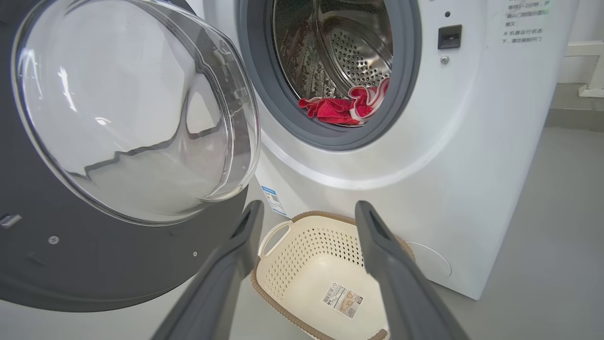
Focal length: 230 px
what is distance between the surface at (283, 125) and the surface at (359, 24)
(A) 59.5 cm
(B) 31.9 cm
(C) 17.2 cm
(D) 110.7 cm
B

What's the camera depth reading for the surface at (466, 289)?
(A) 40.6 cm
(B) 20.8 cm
A

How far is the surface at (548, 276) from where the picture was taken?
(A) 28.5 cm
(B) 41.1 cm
B

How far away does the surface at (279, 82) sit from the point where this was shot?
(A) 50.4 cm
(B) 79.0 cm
A

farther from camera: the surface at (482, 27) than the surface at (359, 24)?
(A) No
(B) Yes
A

